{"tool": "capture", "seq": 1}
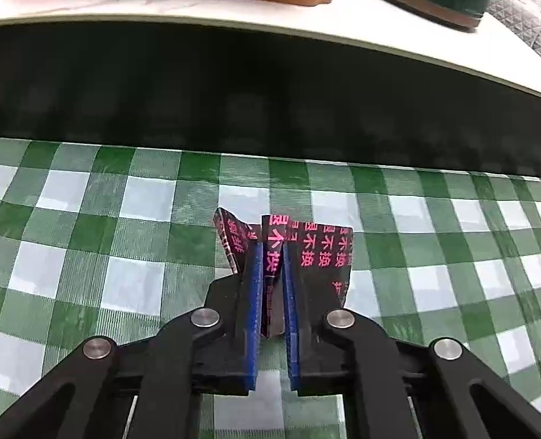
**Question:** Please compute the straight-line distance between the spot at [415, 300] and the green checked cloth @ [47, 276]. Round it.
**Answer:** approx. 8 in

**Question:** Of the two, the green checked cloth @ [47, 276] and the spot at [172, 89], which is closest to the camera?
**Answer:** the green checked cloth @ [47, 276]

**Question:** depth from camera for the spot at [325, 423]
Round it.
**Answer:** approx. 6 in

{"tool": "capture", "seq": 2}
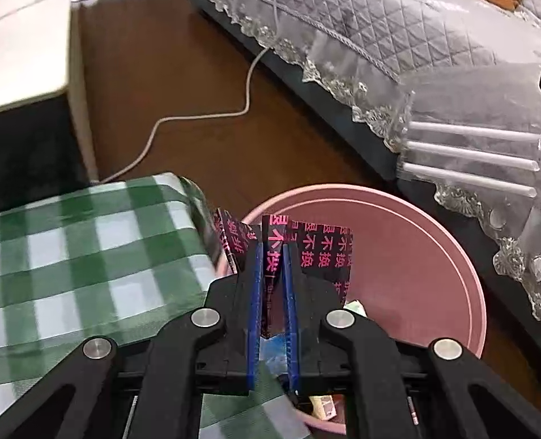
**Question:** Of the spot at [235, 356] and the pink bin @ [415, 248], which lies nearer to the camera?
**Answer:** the spot at [235, 356]

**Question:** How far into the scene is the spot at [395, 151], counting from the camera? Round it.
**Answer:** approx. 25 in

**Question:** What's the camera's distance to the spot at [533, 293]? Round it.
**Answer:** approx. 17 in

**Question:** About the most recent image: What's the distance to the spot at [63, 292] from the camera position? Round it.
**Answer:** approx. 8 in

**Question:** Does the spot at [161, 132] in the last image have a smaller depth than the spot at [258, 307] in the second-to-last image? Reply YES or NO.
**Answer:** NO

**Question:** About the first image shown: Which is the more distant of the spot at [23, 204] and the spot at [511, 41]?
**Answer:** the spot at [511, 41]

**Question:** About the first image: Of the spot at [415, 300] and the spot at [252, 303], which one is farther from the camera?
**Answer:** the spot at [415, 300]

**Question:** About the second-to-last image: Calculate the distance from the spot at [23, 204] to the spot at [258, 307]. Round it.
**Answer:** approx. 7 in

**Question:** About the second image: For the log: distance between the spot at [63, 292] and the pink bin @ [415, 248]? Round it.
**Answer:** approx. 13 in

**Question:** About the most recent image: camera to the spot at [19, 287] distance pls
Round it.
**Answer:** approx. 8 in

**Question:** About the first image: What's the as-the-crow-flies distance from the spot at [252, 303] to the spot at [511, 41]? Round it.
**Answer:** approx. 16 in

